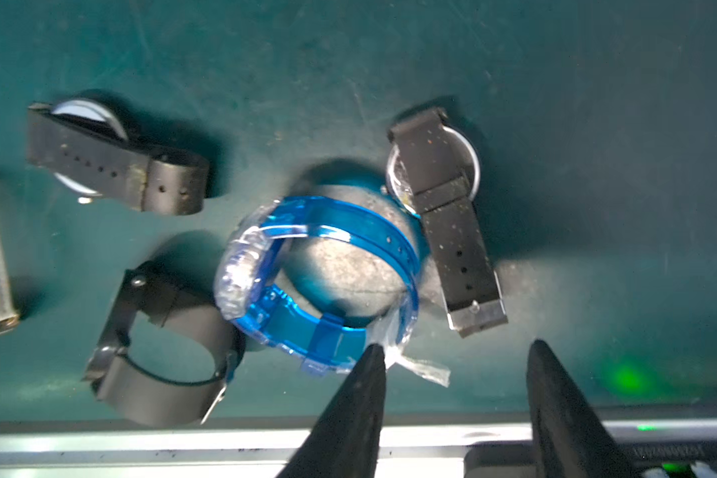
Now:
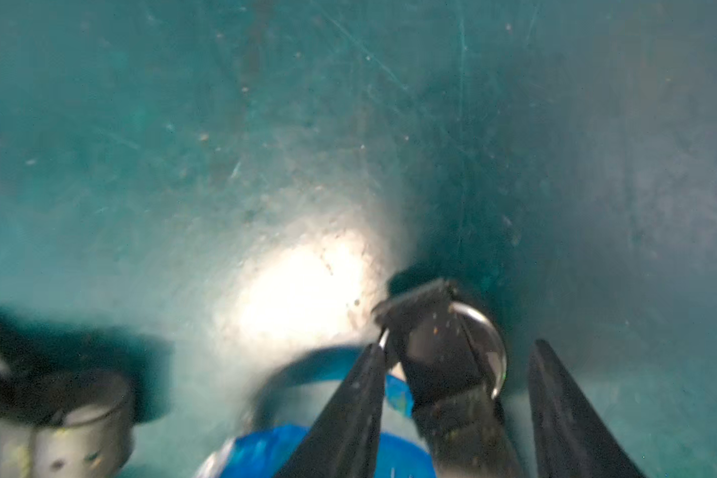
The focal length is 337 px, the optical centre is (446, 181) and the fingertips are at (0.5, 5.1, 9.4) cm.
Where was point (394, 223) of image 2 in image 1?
[407, 67]
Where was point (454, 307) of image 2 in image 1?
[443, 127]
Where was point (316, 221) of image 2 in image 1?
[353, 58]
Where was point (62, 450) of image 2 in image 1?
[167, 178]
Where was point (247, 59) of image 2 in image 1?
out of view
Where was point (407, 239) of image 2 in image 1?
[415, 80]
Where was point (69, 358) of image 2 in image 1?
[164, 138]
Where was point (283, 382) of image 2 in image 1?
[314, 179]
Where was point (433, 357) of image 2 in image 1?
[428, 159]
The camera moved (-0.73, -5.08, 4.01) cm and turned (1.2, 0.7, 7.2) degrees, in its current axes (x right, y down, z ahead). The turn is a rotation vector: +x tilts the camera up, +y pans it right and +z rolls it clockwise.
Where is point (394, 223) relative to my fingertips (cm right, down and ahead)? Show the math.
In image 1: (407, 67)
Lens distortion: small, but non-square pixels can throw off triangulation
Depth ≈ 10.1 cm
Right of the camera = (x - centre x) * depth / focal length = (394 - 446) * 10.1 / 337 = -1.6 cm
Down from the camera = (y - centre y) * depth / focal length = (223 - 181) * 10.1 / 337 = 1.3 cm
Offset = (right, down, depth) - fingertips = (-1.6, 1.3, 10.1) - (0.5, 5.1, 9.4) = (-2.1, -3.8, 0.7) cm
If I closed now, would that point be between the fingertips? no
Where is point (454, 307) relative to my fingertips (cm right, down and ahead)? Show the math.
In image 1: (443, 127)
Lens distortion: small
Corrected for the turn = (443, 127) rotated by (-1.2, -0.7, -7.2) degrees = (433, 135)
Disparity in y = 135 - 307 = -172 px
Pixels from centre = 135 - 181 = -46 px
Depth = (focal length * move down - pixels from centre * move ahead) / disparity = (337 * (-5.08) - (-46) * 4.01) / (-172) = (-1711.96 - (-184.46)) / (-172) = -1527.5 / (-172) = 8.9 cm
Right of the camera ≈ 0.2 cm
Down from the camera ≈ 3.1 cm
Offset = (right, down, depth) - fingertips = (0.2, 3.1, 8.9) - (0.5, 5.1, 9.4) = (-0.3, -2.0, -0.5) cm
If I closed now, would that point be between the fingertips? no
